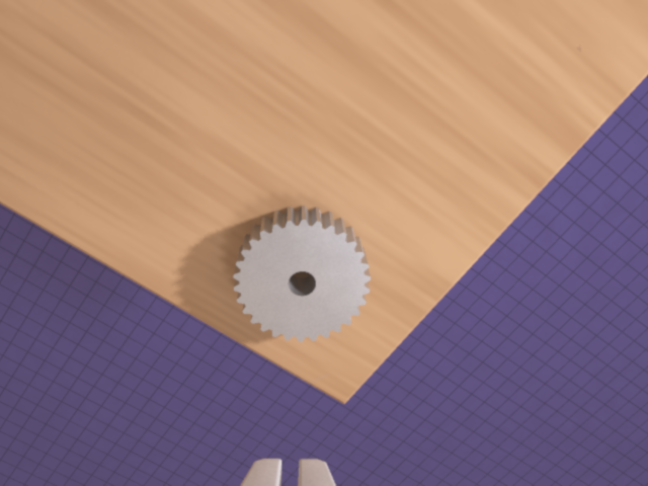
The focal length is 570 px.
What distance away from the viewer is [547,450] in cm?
149.7

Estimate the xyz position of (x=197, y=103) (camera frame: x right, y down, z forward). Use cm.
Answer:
(-4.2, -4.6, 18.8)

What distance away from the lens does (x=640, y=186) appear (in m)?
1.22

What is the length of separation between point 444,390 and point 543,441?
319mm

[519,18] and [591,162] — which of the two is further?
[591,162]

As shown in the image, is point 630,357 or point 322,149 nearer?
point 322,149

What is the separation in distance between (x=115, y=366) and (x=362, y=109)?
4.269 ft

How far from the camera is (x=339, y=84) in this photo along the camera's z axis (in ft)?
0.62

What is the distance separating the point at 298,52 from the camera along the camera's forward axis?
0.18m

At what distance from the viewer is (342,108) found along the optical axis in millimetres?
191

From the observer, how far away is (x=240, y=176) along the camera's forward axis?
0.20 metres

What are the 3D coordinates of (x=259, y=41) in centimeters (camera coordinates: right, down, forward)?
(-2.1, -6.4, 18.1)

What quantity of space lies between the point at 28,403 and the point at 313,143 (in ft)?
4.74

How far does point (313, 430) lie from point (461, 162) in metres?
1.34

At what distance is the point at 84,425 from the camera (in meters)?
1.41

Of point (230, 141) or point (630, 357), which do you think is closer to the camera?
point (230, 141)

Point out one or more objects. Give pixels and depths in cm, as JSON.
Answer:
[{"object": "gear", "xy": [296, 295], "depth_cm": 20.2}]

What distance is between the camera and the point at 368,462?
4.890ft
